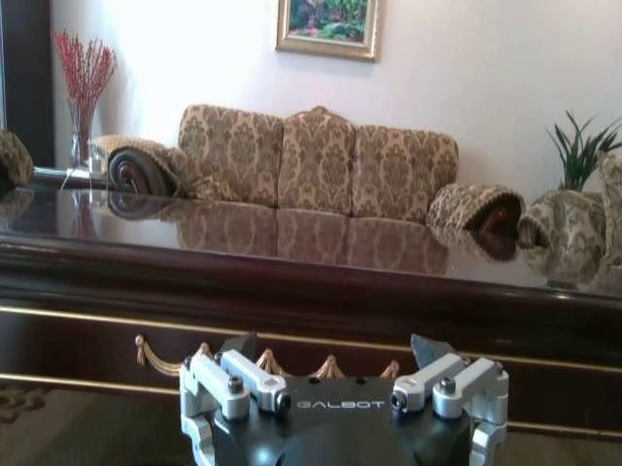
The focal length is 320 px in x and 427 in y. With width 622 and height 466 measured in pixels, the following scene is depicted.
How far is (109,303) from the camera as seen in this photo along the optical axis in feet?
1.827

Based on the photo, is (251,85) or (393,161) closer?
(393,161)

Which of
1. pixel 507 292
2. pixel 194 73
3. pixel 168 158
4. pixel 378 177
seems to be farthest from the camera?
pixel 194 73

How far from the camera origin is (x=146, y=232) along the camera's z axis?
2.000 ft

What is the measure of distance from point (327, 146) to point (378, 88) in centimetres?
64.4

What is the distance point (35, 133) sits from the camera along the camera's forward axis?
2.441 metres

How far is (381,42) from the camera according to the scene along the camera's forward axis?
2.540 meters

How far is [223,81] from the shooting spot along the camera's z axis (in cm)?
257.6

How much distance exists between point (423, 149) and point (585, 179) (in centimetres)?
125.5

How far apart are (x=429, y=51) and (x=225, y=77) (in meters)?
1.651

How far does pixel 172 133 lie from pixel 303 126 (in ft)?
3.711

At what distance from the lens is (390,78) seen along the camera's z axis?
2561mm

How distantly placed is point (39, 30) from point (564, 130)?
4188mm

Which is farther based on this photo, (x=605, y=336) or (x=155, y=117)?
(x=155, y=117)

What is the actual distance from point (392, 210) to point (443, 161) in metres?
0.477

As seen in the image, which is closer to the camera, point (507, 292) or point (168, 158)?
point (507, 292)

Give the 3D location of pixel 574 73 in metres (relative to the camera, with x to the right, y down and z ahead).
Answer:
(2.093, -0.999, 2.537)

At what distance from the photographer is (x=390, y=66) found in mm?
2555

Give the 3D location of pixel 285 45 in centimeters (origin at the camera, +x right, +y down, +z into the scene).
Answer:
(-23.6, -116.3, 252.9)

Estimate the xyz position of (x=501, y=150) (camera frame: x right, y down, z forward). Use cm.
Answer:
(153.1, -54.1, 259.1)

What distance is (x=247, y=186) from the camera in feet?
7.431

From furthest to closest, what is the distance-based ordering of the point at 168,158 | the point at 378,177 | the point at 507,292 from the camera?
the point at 378,177, the point at 168,158, the point at 507,292

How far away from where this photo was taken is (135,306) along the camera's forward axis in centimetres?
55.9
